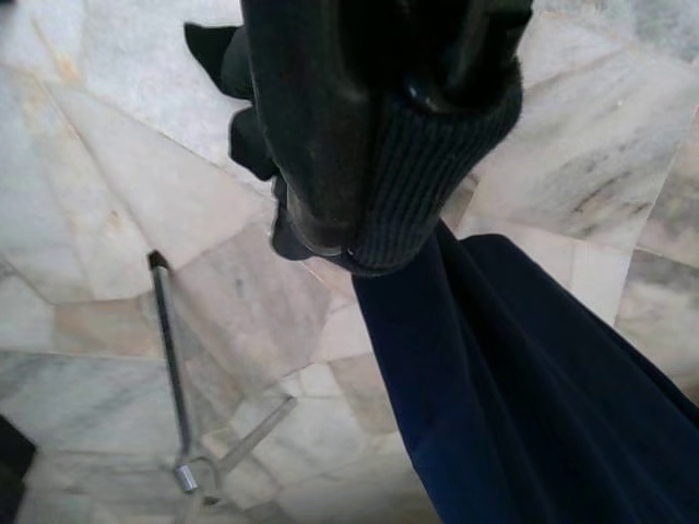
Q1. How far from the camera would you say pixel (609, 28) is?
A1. roughly 629 mm

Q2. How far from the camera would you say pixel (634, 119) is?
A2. roughly 695 mm

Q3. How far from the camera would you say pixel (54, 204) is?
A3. roughly 706 mm

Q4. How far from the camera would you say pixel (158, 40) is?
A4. roughly 602 mm

